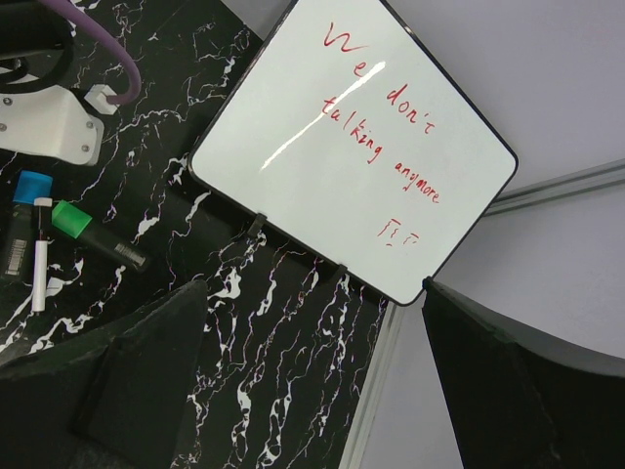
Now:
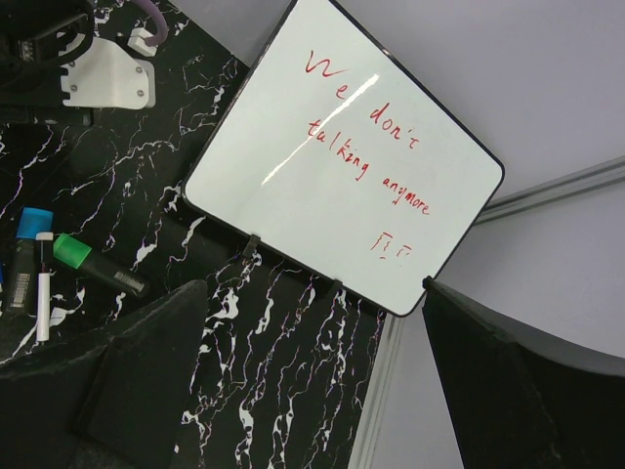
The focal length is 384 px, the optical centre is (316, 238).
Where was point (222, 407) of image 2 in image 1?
[220, 388]
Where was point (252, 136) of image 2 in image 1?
[264, 110]
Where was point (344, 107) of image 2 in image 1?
[360, 85]
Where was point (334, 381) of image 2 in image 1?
[333, 367]
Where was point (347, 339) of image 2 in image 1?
[348, 325]
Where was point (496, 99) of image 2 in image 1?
[517, 87]
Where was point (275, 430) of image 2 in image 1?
[273, 413]
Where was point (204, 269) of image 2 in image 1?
[207, 245]
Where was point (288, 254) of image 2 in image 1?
[294, 236]
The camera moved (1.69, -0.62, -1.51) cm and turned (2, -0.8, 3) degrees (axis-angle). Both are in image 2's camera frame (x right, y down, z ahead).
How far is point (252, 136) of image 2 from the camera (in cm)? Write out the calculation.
Match in image 1: (264, 110)
Lens distortion: small
Without the rotation = (264, 110) rotated by (-2, 0.8, -3) degrees = (264, 128)
Parallax in x = 264 - 252 = 12 px
Pixels from centre = 264 - 316 = -52 px
Depth = (focal length · move right - pixels from centre · move ahead) / parallax = (384 · 1.69 - (-52) · (-1.51)) / 12 = (648.96 - 78.52) / 12 = 570.44 / 12 = 47.5 cm
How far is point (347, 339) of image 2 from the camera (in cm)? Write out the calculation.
Match in image 1: (348, 325)
Lens distortion: small
Without the rotation = (348, 325) rotated by (-2, 0.8, -3) degrees = (359, 337)
Parallax in x = 359 - 347 = 12 px
Pixels from centre = 359 - 316 = 43 px
Depth = (focal length · move right - pixels from centre · move ahead) / parallax = (384 · 1.69 - 43 · (-1.51)) / 12 = (648.96 - (-64.93)) / 12 = 713.89 / 12 = 59.5 cm
